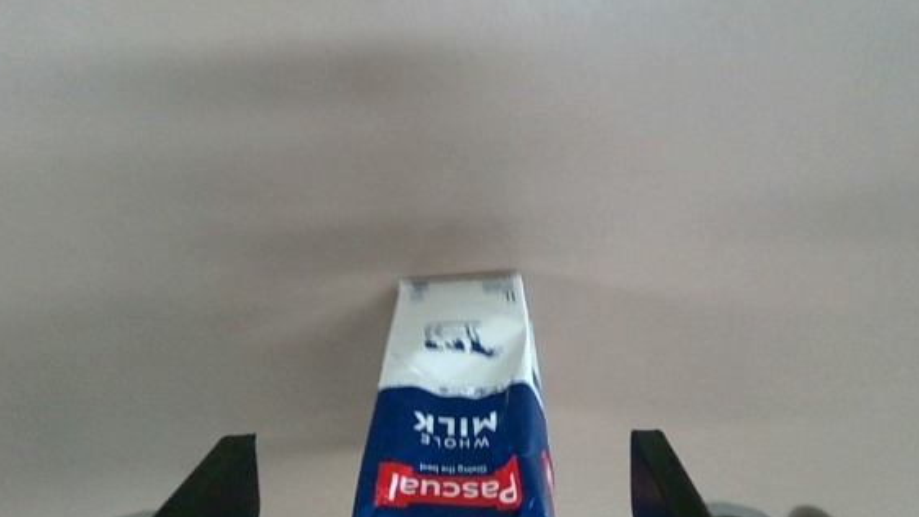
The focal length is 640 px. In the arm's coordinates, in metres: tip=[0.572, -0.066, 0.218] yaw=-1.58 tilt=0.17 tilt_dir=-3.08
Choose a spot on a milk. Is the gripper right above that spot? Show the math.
Milk: pixel (458, 439)
Going straight down, the gripper lands at: (459, 207)
Gap right in the image ≈ 0.002 m
Gap up in the image ≈ -0.056 m
Image right, in the arm's axes = (cos(yaw), sin(yaw)) = (cos(-1.58), sin(-1.58)) = (-0.009, -1.000)
Image up, in the arm's axes = (-sin(yaw), cos(yaw)) = (1.000, -0.009)
Move = gap right × image right + gap up × image up = 0.002 × (-0.009, -1.000) + (-0.056) × (1.000, -0.009) = (-0.056, -0.001) m
Target = tip + move = (0.572, -0.066) + (-0.056, -0.001) = (0.516, -0.067) m
Length of the move = √((-0.056)² + (-0.001)²) = 0.056 m
Lined up (within 0.02 m)? 0.056 ≥ 0.02, so no
